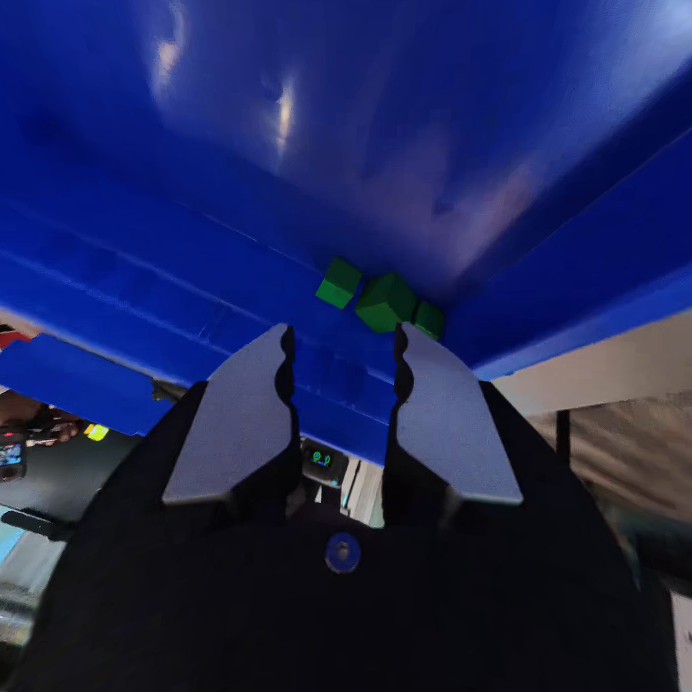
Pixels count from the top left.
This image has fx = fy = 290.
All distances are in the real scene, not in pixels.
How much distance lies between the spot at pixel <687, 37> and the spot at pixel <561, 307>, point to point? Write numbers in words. seventy-three millimetres
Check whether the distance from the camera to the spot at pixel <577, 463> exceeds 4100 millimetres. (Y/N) N
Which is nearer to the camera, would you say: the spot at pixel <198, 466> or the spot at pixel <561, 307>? the spot at pixel <198, 466>
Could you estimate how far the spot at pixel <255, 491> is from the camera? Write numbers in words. sixty-five millimetres
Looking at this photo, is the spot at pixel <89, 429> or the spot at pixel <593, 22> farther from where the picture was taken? the spot at pixel <89, 429>
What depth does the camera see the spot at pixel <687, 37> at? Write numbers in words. seventy-five millimetres
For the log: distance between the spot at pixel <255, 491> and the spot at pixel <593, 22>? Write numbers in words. one hundred forty-seven millimetres
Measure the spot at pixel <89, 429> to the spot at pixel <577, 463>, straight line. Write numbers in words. four thousand three hundred forty-six millimetres
